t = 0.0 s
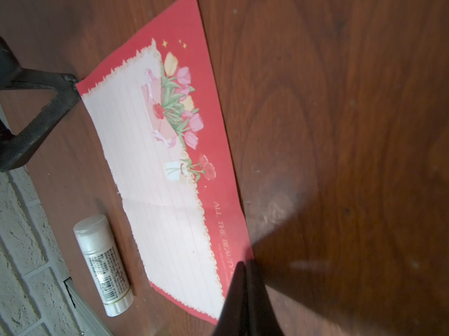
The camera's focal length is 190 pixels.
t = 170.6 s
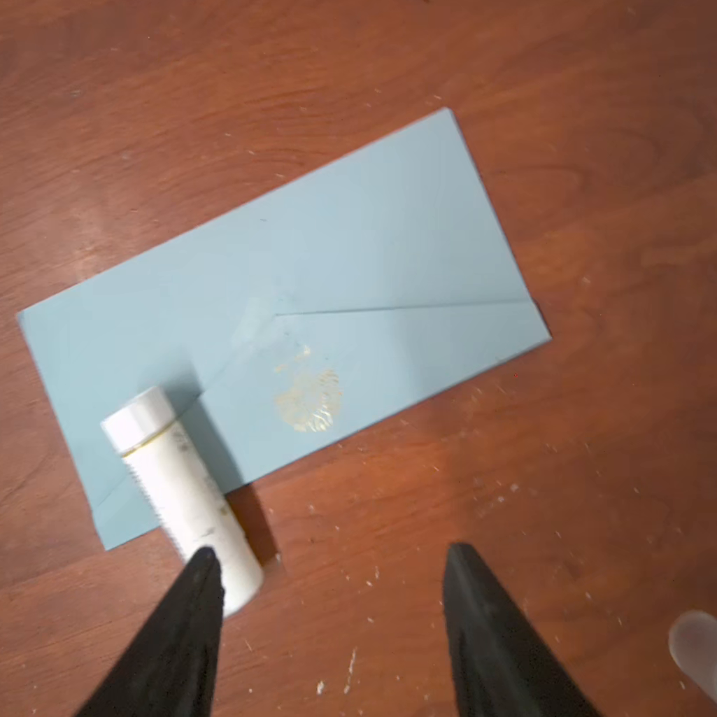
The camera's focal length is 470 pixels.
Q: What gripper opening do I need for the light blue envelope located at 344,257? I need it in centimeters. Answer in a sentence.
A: I'd estimate 11.1 cm.
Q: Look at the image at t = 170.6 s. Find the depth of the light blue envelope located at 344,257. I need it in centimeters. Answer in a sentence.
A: I'd say 22.0 cm.
